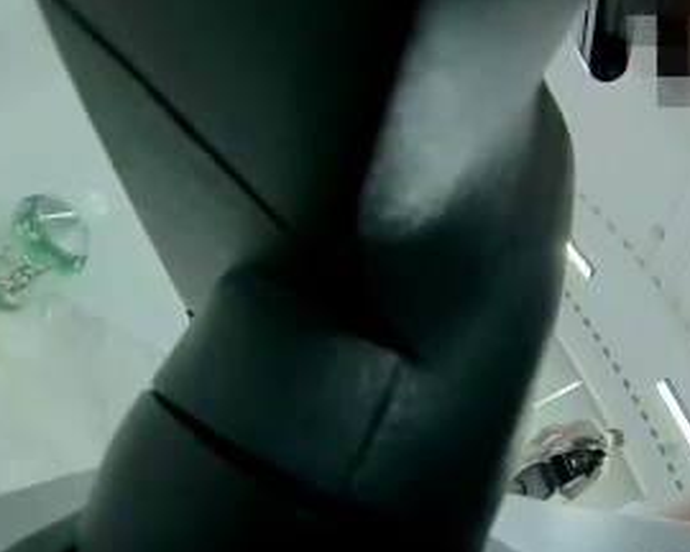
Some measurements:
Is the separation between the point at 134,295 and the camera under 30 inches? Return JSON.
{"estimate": true}
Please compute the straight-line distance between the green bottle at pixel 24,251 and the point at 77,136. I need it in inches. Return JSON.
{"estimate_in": 5.4}
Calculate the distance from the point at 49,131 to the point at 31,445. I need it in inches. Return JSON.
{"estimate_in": 14.5}
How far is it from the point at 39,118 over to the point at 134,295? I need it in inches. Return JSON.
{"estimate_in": 12.3}
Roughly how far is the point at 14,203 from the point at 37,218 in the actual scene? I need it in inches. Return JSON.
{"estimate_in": 2.9}
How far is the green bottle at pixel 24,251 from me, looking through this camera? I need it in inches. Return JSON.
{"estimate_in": 12.5}
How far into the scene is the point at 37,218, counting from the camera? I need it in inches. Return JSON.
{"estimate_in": 12.7}
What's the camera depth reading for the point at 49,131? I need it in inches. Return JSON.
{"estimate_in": 12.2}
